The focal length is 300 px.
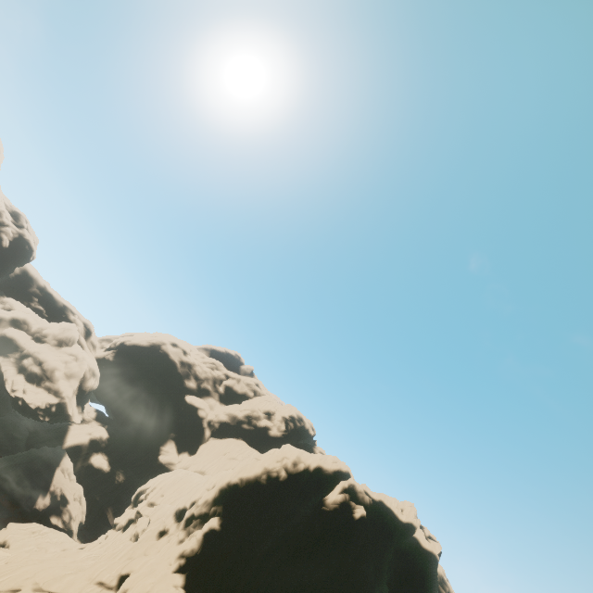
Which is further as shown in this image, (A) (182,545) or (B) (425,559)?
(B) (425,559)

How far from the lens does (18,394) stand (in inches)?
2446

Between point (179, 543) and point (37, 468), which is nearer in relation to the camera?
point (179, 543)

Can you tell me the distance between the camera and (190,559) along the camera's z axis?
97.2 ft

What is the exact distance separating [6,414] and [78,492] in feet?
80.2

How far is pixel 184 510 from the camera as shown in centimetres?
3600

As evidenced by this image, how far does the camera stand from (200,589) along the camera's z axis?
2841 cm

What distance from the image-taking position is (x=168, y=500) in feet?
149

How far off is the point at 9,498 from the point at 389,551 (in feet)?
229

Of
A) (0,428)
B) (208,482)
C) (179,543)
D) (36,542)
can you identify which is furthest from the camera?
(0,428)

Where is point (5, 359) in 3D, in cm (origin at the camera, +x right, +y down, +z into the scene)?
(-6812, 1462, 6931)

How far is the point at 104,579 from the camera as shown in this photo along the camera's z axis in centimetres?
2875

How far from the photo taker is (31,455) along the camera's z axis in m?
65.1

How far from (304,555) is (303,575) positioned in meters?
2.51

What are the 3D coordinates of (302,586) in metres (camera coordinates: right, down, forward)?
(0.61, 29.30, 30.00)

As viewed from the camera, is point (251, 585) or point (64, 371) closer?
point (251, 585)

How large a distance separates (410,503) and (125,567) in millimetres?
43841

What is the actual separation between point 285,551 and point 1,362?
77548 mm

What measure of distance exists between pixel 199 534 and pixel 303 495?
37.8 ft

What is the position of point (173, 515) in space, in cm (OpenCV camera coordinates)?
(-1523, 2718, 3678)

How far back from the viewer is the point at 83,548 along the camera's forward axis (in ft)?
144

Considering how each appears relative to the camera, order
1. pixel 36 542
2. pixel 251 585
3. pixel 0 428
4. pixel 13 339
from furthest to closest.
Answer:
pixel 13 339 > pixel 0 428 > pixel 36 542 > pixel 251 585

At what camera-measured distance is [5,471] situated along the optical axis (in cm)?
6000
